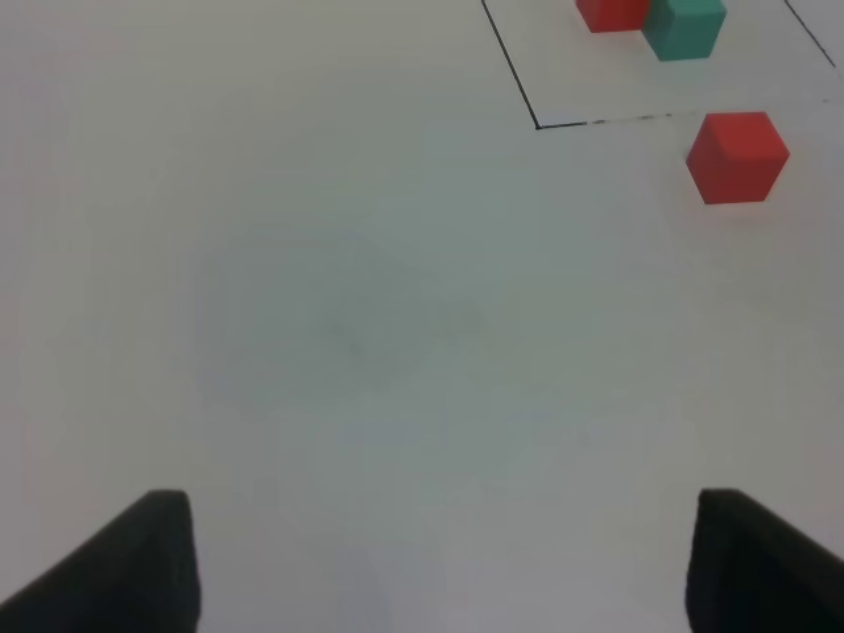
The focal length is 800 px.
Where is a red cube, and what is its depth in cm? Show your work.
Pixel: (737, 157)
Endpoints: (687, 158), (787, 158)
Size in the image = 787 - 687 = 100 px
Physical size ≈ 5.9 cm
Distance from the camera = focal length × physical size / size in the image = 800 × 5.9 / 100 = 47.2 cm
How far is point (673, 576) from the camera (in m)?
0.36
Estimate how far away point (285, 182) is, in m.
0.50
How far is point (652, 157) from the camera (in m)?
0.52
